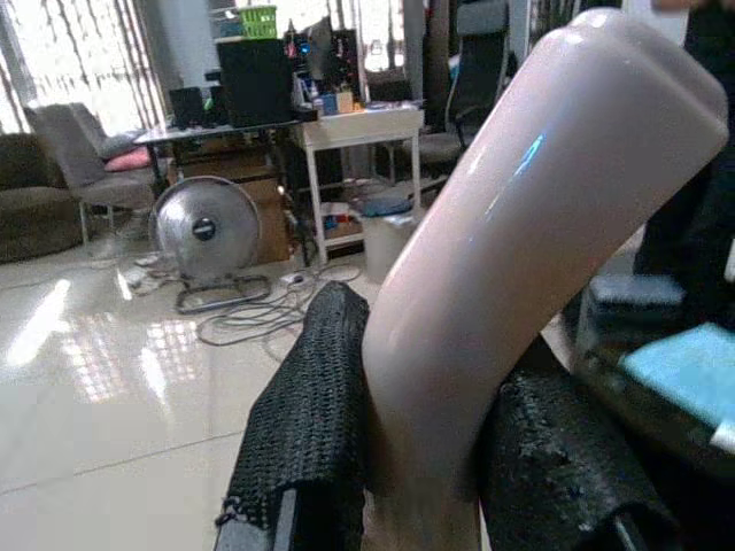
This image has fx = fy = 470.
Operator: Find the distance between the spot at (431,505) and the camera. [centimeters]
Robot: 7.4
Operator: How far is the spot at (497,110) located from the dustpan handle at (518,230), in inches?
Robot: 0.7
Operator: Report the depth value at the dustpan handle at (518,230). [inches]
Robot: 2.5
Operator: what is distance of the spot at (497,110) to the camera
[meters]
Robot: 0.068
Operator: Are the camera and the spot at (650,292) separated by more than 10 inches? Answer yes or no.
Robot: yes
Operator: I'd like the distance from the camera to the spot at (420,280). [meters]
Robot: 0.068
